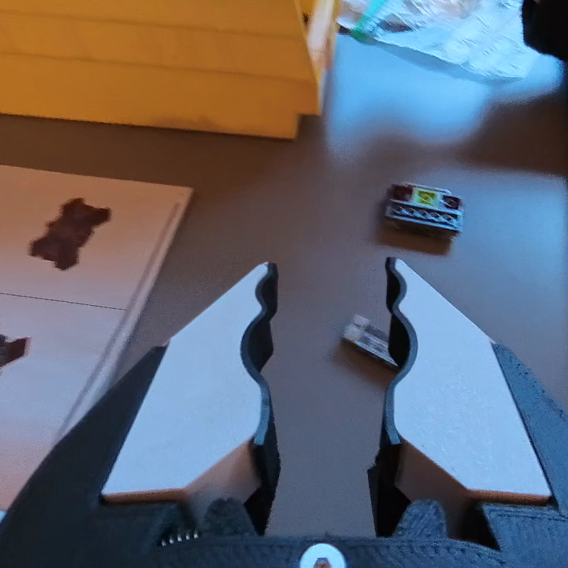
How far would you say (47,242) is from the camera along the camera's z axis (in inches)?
10.14

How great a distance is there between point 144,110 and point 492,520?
32.3 centimetres

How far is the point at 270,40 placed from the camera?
0.773ft

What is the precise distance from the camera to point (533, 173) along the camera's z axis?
0.269 metres

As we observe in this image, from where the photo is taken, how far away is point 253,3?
0.721 ft

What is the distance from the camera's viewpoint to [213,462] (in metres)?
0.068

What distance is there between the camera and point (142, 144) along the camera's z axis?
307mm

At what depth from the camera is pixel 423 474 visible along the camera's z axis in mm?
63

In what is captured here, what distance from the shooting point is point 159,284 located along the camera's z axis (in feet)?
0.776

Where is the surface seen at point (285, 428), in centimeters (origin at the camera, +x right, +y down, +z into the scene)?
(0.2, 7.0, 18.5)

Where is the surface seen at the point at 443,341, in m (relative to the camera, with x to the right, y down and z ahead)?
(0.039, 0.014, 0.089)

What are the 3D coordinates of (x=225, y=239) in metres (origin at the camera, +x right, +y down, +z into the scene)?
(-0.034, -0.027, 0.252)

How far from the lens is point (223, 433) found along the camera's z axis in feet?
0.242
